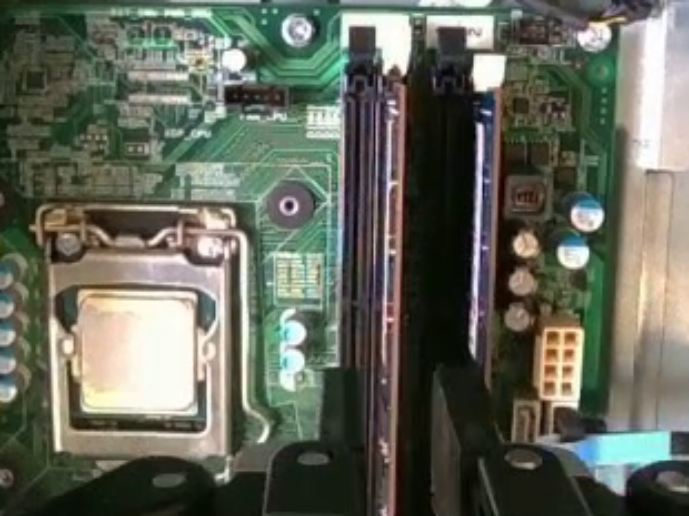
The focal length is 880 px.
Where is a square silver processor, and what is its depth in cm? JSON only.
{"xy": [136, 336], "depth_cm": 22.1}
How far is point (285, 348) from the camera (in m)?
0.224
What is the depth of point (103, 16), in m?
0.216
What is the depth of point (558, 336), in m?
0.214
